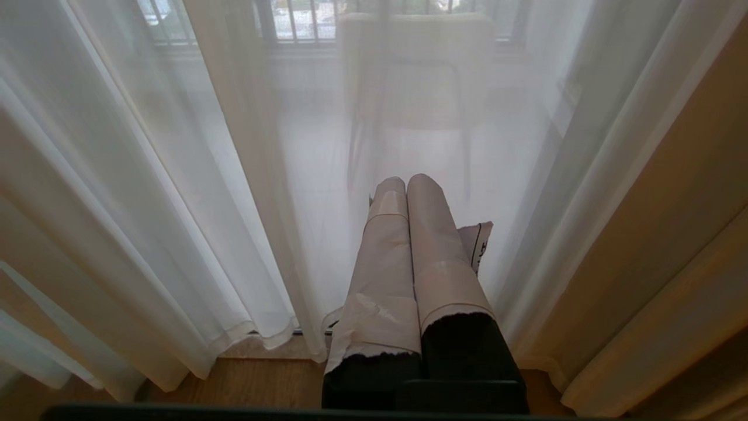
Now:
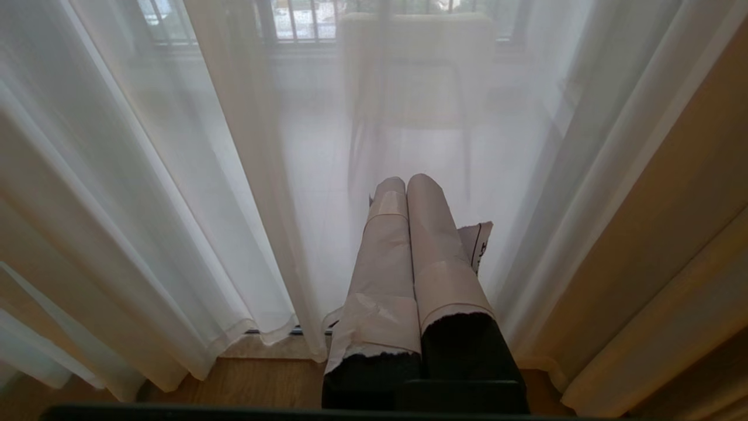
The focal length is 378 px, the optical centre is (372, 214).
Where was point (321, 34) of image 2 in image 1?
[321, 34]
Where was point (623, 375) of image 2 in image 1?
[622, 375]
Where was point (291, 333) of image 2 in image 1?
[291, 335]
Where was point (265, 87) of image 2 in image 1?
[264, 87]
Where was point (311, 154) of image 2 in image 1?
[310, 154]
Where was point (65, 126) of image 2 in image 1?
[64, 126]
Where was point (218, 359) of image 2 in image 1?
[219, 359]
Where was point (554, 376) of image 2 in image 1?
[554, 376]
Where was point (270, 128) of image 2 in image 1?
[270, 129]
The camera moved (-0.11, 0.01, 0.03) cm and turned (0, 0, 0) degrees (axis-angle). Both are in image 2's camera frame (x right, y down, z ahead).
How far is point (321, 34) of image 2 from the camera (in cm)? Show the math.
Match in image 1: (321, 34)
Lens distortion: small
Without the rotation = (321, 34) rotated by (0, 0, 0) degrees = (321, 34)
Parallax in x = 321 − 321 = 0 px, too small to triangulate
Depth by eye ≈ 54.3 cm
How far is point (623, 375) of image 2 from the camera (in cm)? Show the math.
Match in image 1: (622, 375)
Lens distortion: small
Without the rotation = (622, 375) rotated by (0, 0, 0) degrees = (622, 375)
Parallax in x = 622 − 623 = -1 px, too small to triangulate
Depth by eye ≈ 91.4 cm
